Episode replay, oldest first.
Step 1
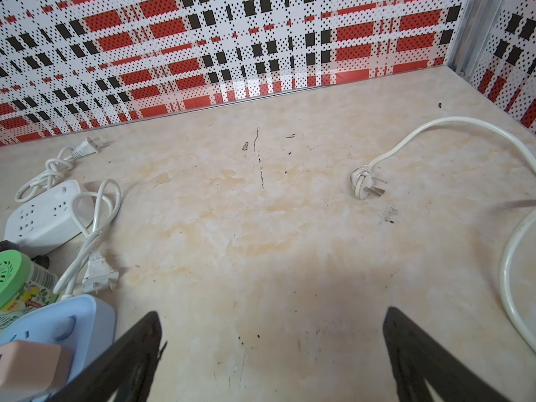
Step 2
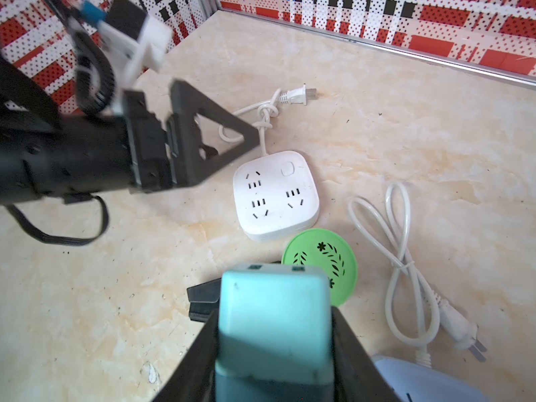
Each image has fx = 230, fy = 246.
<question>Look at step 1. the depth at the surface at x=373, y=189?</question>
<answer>9.9 inches</answer>
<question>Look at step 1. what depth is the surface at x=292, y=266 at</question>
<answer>9.0 inches</answer>
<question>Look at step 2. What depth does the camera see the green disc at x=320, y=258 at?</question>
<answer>8.2 inches</answer>
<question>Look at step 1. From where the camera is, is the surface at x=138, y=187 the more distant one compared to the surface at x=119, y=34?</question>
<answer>No</answer>
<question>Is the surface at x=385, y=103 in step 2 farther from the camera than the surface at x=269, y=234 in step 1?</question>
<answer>Yes</answer>
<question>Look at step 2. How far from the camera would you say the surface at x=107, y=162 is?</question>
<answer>6.3 inches</answer>
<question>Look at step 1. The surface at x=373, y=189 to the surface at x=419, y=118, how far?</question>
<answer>6.7 inches</answer>
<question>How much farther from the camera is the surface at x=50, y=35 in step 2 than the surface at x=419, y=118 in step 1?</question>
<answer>2.4 inches</answer>
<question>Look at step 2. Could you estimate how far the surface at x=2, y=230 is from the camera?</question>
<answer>13.9 inches</answer>
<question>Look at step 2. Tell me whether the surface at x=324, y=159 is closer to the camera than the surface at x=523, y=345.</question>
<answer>No</answer>
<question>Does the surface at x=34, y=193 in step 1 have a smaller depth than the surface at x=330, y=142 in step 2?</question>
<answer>No</answer>
